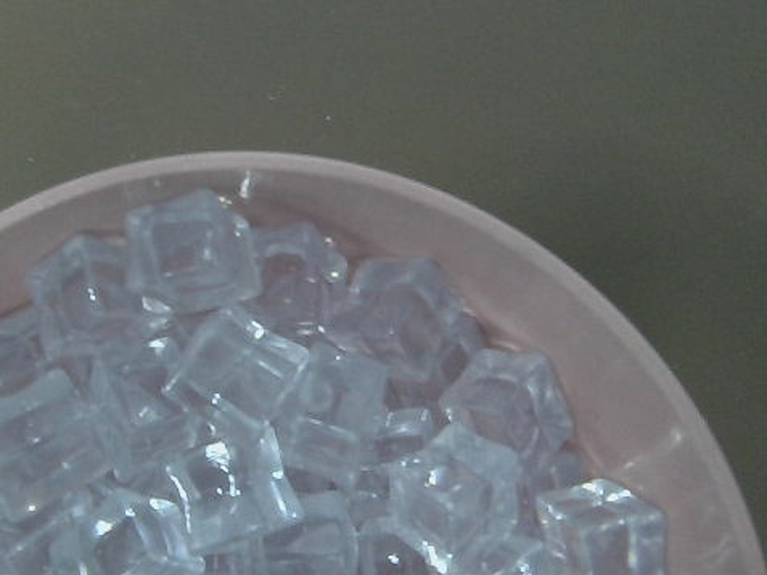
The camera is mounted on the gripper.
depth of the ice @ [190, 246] approx. 16.3 centimeters
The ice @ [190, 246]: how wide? approx. 2.7 centimeters
